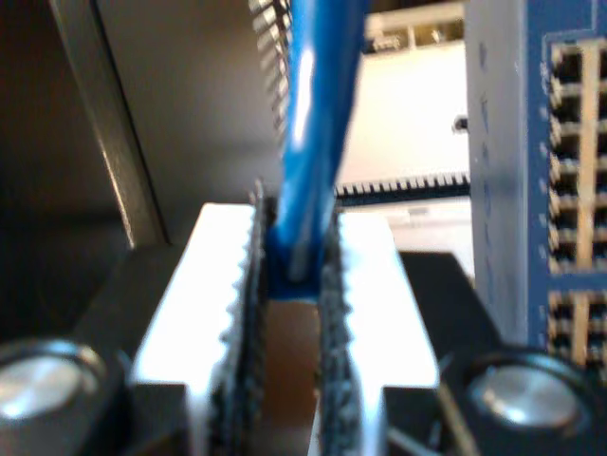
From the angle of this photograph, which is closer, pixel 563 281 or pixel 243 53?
pixel 563 281

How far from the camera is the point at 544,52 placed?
215 mm

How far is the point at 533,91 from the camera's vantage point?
0.222 m

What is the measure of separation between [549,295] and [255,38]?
305 mm

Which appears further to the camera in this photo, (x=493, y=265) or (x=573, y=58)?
(x=493, y=265)

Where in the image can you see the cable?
(313, 142)

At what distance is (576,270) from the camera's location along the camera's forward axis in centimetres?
24.6

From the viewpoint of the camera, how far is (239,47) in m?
0.401

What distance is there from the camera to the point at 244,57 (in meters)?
0.410

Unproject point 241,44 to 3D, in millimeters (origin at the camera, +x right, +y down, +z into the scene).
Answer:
(-49, -128, 408)

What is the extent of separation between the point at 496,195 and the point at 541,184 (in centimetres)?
6.7

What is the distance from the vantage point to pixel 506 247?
28.9cm

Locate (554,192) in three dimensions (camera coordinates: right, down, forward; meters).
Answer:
(0.099, -0.014, 0.235)

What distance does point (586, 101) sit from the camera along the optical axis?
0.711 feet

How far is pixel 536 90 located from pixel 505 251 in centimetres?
9.4

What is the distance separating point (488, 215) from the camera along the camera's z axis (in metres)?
0.335

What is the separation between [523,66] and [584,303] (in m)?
0.105
